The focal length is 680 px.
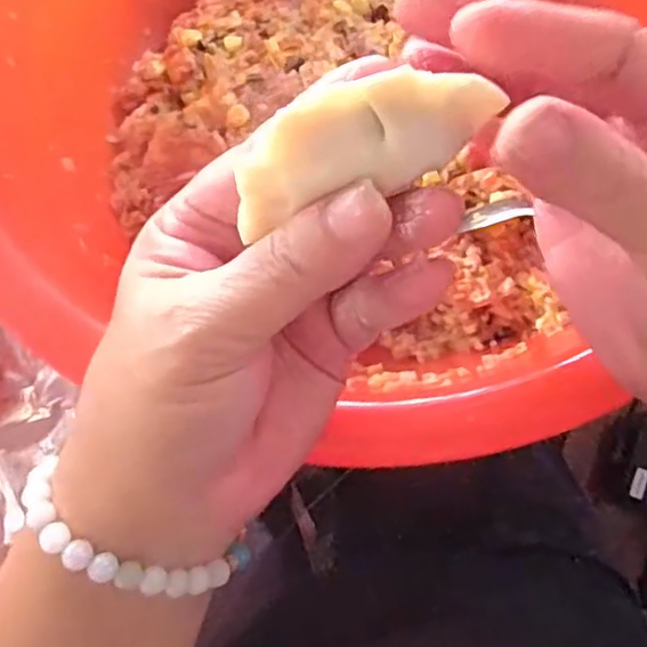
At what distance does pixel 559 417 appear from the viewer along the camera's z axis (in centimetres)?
24.4

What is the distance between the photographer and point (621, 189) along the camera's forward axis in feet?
0.483

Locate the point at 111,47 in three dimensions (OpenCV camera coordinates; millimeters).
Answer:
(-128, -171, 403)

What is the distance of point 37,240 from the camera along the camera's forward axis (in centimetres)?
29.6

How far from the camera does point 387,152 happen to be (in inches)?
6.14

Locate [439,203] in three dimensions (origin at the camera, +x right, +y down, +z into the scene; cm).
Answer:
(2.9, -3.0, 16.1)

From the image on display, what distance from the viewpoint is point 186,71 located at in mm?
371

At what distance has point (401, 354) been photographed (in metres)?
0.349

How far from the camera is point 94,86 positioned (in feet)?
1.290

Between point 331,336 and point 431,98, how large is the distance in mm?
83

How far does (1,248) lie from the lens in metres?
0.269

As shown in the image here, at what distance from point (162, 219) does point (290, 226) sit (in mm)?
50

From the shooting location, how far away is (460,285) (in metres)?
0.321

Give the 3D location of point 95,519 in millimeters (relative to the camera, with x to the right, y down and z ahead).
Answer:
(-60, 50, 191)
